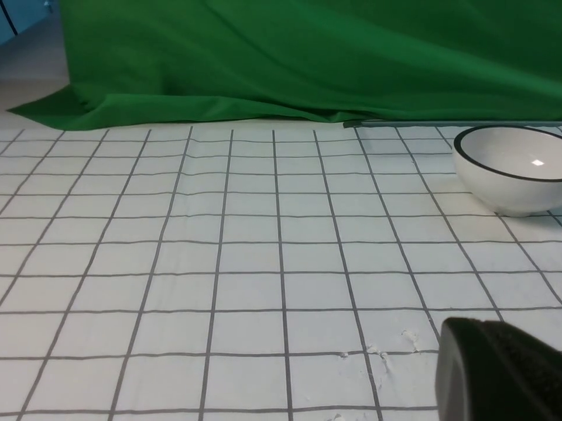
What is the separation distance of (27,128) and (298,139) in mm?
307

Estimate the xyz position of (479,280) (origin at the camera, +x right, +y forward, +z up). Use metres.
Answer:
(0.143, 0.383, -0.051)

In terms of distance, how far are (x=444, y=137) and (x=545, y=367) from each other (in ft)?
1.766

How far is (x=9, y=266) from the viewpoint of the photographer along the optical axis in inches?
15.25

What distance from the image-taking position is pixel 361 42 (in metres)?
0.602

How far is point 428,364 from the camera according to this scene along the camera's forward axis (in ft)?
1.029

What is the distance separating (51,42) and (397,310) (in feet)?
2.647

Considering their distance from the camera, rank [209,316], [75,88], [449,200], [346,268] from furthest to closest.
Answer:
[75,88] → [449,200] → [346,268] → [209,316]

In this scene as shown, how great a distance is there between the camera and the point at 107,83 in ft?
2.038

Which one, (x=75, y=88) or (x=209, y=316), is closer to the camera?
(x=209, y=316)

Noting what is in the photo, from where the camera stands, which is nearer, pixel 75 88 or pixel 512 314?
pixel 512 314

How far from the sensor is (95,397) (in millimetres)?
288

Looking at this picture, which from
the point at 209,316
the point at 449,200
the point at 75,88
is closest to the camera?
the point at 209,316

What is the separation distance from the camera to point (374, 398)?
0.954 feet

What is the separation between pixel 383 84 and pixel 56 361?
0.466 meters

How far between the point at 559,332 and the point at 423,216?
15.1 cm

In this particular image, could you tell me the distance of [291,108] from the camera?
2.095 ft

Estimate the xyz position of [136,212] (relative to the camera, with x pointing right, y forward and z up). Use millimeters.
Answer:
(-124, 455, -2)

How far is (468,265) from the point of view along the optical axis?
39.8 centimetres

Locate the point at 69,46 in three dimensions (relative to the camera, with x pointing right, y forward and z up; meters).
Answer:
(-0.238, 0.599, 0.185)

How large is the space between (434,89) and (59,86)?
0.492 m

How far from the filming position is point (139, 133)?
60.1cm

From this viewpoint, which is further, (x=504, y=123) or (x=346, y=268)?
(x=504, y=123)
